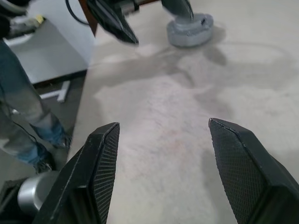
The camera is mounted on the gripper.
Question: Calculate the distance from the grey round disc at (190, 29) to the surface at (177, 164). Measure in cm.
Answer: 23.7 centimetres.

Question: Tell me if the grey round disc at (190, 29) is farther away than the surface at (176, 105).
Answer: Yes.

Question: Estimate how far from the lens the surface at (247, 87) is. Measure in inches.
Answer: 9.4 inches.

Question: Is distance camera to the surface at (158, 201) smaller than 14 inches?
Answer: Yes.

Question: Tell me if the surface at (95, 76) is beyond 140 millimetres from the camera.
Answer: Yes.

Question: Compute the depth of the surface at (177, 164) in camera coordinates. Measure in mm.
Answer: 191 millimetres.

